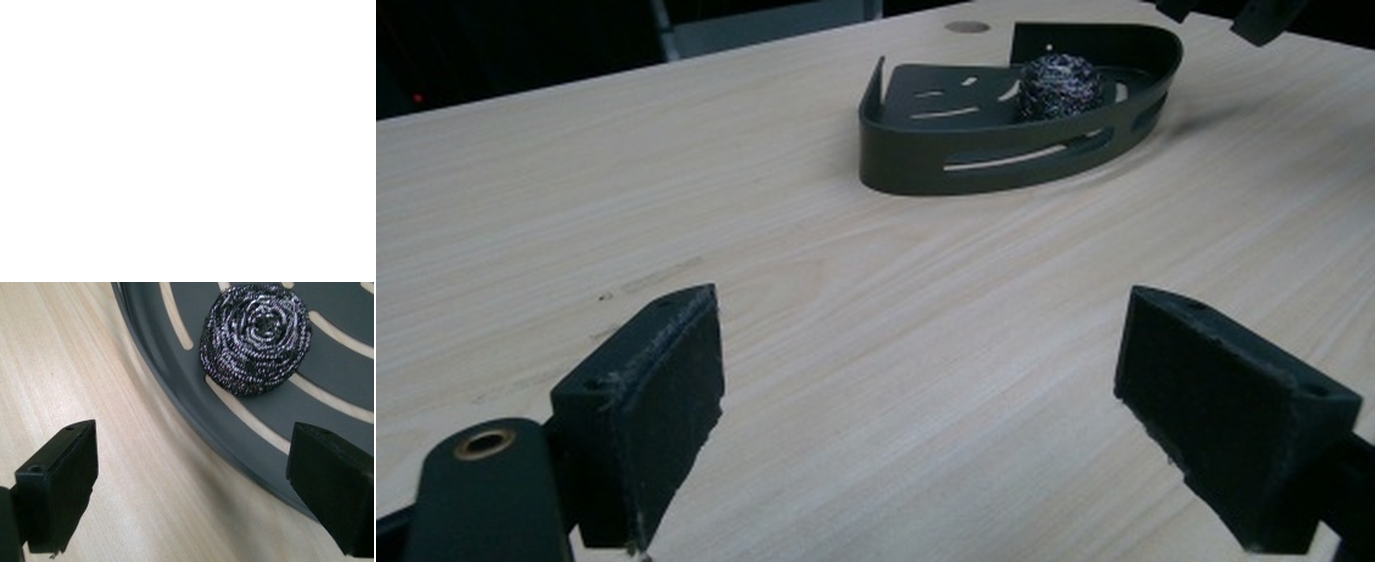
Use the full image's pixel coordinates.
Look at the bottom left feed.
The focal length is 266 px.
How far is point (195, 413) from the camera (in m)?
0.17
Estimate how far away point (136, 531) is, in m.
0.17
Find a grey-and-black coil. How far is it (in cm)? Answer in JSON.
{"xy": [256, 338], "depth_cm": 13.7}
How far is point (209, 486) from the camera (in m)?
0.17
